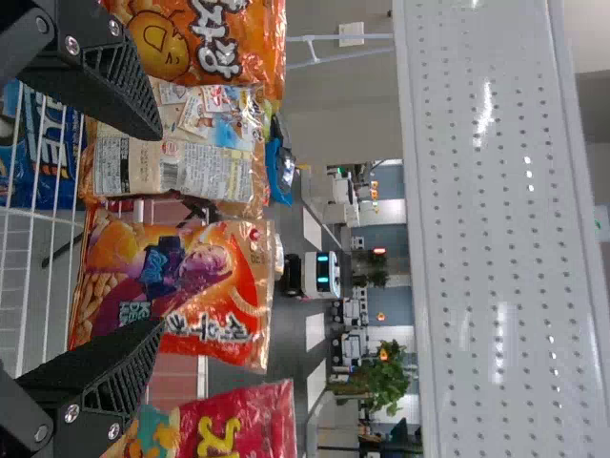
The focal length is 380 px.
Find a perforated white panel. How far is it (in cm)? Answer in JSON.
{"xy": [496, 229], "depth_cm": 39.9}
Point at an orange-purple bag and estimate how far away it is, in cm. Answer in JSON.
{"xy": [172, 285], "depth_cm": 37.0}
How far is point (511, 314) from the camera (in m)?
0.382
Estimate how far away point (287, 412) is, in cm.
39.9
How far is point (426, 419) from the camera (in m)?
0.378
